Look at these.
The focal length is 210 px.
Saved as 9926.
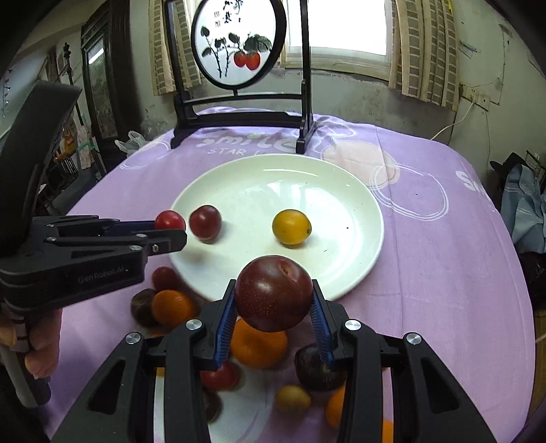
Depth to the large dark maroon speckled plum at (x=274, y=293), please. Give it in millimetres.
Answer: 93 millimetres
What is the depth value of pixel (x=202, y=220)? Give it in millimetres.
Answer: 222 millimetres
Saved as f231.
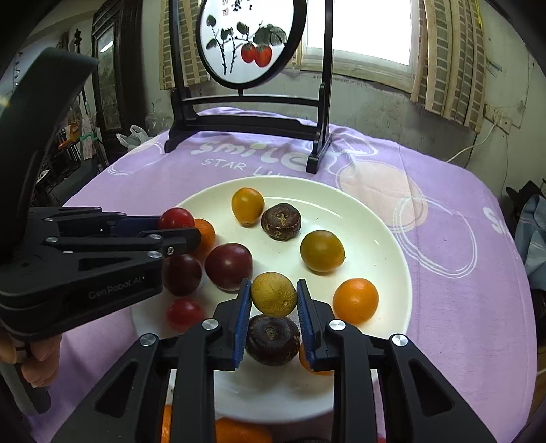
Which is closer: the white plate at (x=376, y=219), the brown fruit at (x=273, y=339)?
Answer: the brown fruit
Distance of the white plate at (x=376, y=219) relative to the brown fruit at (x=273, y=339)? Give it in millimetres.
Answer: 164 millimetres
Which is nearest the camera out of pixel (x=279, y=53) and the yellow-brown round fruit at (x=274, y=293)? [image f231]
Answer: the yellow-brown round fruit at (x=274, y=293)
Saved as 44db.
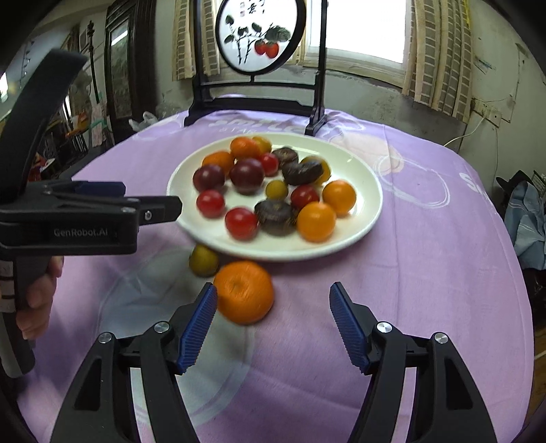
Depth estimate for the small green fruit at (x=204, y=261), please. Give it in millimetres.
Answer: 170 millimetres
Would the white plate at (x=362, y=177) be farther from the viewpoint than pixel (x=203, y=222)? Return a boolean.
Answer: true
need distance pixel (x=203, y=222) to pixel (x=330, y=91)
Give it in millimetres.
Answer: 1032 millimetres
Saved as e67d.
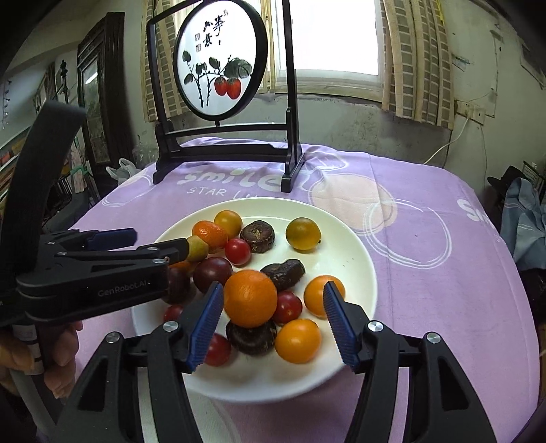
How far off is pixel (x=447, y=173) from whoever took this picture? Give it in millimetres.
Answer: 392 millimetres
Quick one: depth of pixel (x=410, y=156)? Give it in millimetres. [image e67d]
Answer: 838 millimetres
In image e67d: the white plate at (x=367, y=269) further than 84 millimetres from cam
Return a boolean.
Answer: true
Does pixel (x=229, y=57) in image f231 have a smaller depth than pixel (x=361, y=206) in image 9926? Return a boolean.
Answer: false
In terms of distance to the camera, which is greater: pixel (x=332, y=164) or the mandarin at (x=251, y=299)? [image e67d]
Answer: pixel (x=332, y=164)
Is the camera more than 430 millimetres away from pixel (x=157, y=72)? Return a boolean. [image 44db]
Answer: true
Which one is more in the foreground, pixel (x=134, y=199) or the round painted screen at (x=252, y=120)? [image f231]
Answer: pixel (x=134, y=199)
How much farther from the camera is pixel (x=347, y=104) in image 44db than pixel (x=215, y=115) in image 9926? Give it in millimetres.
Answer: 407 millimetres
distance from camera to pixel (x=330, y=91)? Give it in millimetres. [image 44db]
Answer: 869 millimetres
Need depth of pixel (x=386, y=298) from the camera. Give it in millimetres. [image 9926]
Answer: 187 millimetres
